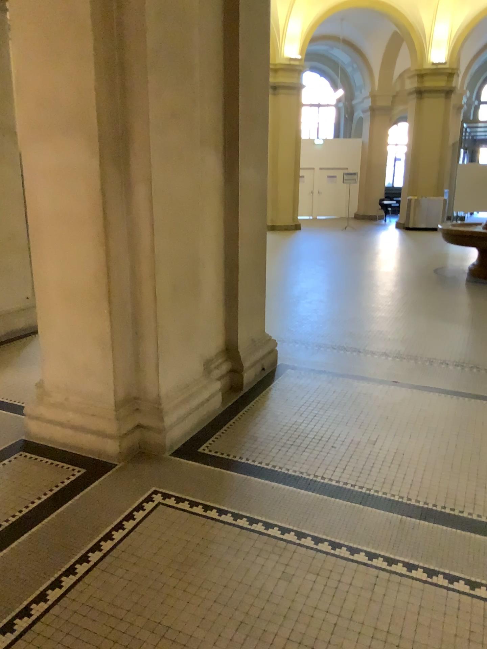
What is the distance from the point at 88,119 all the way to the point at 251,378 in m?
2.20

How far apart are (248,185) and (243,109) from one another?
523 mm

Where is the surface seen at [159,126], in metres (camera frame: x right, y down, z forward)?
(-0.44, -1.02, 2.88)

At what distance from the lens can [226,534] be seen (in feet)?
7.91

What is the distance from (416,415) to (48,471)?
2.36 m

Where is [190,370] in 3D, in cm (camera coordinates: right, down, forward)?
(-34, 34, 346)

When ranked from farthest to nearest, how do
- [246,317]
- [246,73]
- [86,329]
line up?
[246,317]
[246,73]
[86,329]

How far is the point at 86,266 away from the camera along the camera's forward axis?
2955 mm

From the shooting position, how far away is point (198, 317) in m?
3.58

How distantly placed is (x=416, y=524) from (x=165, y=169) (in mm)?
2203

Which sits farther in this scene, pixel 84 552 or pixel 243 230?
pixel 243 230

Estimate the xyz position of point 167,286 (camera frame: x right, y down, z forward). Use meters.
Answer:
(-0.43, -0.18, 3.09)

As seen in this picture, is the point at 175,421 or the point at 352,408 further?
the point at 352,408

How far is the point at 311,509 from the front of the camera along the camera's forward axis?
2604 millimetres

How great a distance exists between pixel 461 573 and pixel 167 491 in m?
1.40

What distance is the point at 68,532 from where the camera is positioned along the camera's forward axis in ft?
7.93

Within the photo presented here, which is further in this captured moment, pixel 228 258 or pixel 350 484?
pixel 228 258

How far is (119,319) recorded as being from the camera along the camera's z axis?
120 inches

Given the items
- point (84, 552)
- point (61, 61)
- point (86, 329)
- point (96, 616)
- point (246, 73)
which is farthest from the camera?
point (246, 73)

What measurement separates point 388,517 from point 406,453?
2.20ft

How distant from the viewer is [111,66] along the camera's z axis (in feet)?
9.01

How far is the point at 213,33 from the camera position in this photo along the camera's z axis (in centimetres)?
346

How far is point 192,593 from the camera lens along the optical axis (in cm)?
207
